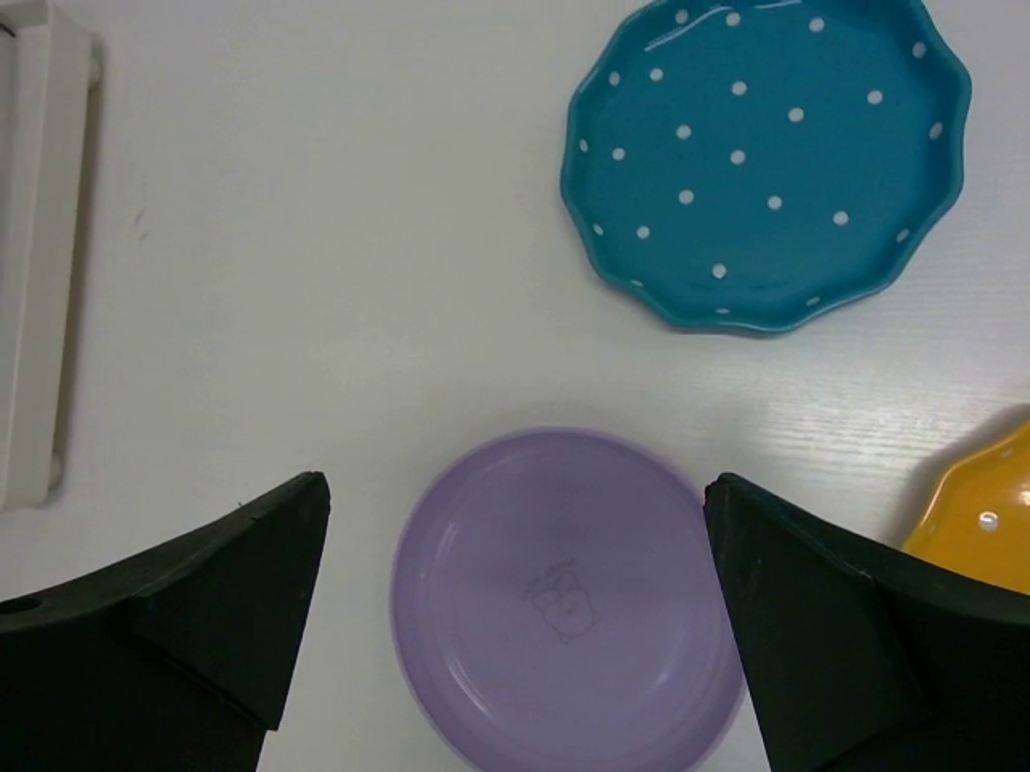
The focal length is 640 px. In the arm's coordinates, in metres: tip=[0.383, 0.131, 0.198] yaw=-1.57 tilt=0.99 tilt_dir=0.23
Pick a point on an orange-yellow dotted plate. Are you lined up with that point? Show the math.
Orange-yellow dotted plate: pixel (974, 526)
Spot straight below the gripper: (641, 467)
Offset right in the picture ≈ 0.153 m
Offset up in the picture ≈ -0.029 m
Picture right, in the arm's axes = (cos(yaw), sin(yaw)) = (cos(-1.57), sin(-1.57)) = (0.001, -1.000)
Picture up, in the arm's axes = (-sin(yaw), cos(yaw)) = (1.000, 0.001)
Move = offset right × picture right + offset up × picture up = 0.153 × (0.001, -1.000) + (-0.029) × (1.000, 0.001) = (-0.029, -0.153) m
Target = tip + move = (0.383, 0.131) + (-0.029, -0.153) = (0.354, -0.022) m
Length of the move = √((-0.029)² + (-0.153)²) = 0.156 m
Lined up (within 0.02 m)? 0.156 ≥ 0.02, so no
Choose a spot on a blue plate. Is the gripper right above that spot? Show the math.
Blue plate: pixel (763, 151)
Spot straight below the gripper: (641, 467)
Offset right in the picture ≈ 0.068 m
Offset up in the picture ≈ 0.164 m
Picture right, in the arm's axes = (cos(yaw), sin(yaw)) = (cos(-1.57), sin(-1.57)) = (0.001, -1.000)
Picture up, in the arm's axes = (-sin(yaw), cos(yaw)) = (1.000, 0.001)
Move = offset right × picture right + offset up × picture up = 0.068 × (0.001, -1.000) + 0.164 × (1.000, 0.001) = (0.164, -0.068) m
Target = tip + move = (0.383, 0.131) + (0.164, -0.068) = (0.547, 0.063) m
Length of the move = √(0.164² + (-0.068)²) = 0.178 m
Lined up (within 0.02 m)? 0.178 ≥ 0.02, so no
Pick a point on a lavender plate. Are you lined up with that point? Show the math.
Lavender plate: pixel (564, 636)
Spot straight below the gripper: (641, 467)
Offset right in the picture ≈ -0.048 m
Offset up in the picture ≈ -0.095 m
Picture right, in the arm's axes = (cos(yaw), sin(yaw)) = (cos(-1.57), sin(-1.57)) = (0.001, -1.000)
Picture up, in the arm's axes = (-sin(yaw), cos(yaw)) = (1.000, 0.001)
Move = offset right × picture right + offset up × picture up = -0.048 × (0.001, -1.000) + (-0.095) × (1.000, 0.001) = (-0.095, 0.048) m
Target = tip + move = (0.383, 0.131) + (-0.095, 0.048) = (0.288, 0.179) m
Length of the move = √((-0.095)² + 0.048²) = 0.106 m
Lined up (within 0.02 m)? 0.106 ≥ 0.02, so no
